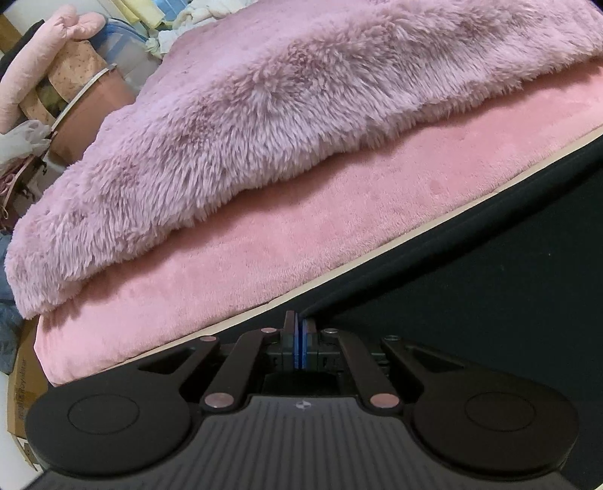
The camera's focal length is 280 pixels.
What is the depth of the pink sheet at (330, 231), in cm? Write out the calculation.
True size ≈ 7.4 cm
Edge pixels: (303, 174), (345, 263)
Size in pixels = √((345 - 303)² + (263 - 174)²) = 98 px
Depth = focal length × true size / size in pixels = 280 × 7.4 / 98 = 21.1 cm
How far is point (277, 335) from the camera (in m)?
0.107
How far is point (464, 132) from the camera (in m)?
0.180
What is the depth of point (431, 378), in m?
0.065
